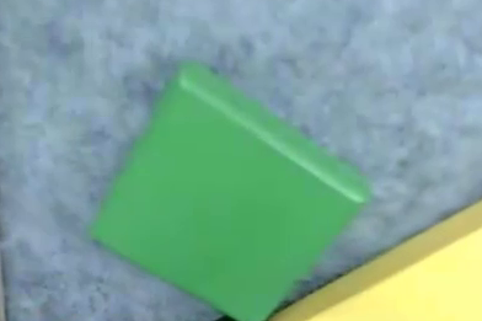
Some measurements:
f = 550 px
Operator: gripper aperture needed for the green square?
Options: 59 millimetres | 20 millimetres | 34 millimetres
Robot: 34 millimetres
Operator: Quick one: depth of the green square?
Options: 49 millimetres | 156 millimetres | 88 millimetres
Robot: 88 millimetres
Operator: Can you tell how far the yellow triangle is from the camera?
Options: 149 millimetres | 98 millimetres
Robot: 98 millimetres
